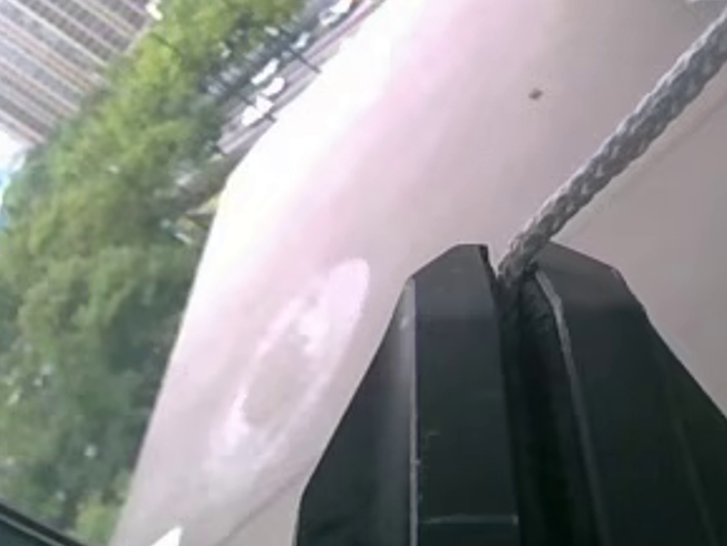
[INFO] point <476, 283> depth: 0.087 meters
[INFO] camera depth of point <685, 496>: 0.063 meters
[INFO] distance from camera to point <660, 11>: 0.329 meters
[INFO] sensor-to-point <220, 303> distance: 0.595 meters
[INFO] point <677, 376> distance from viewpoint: 0.071 meters
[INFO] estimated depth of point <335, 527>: 0.065 meters
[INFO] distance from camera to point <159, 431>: 0.544 meters
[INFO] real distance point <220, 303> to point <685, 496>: 0.542 meters
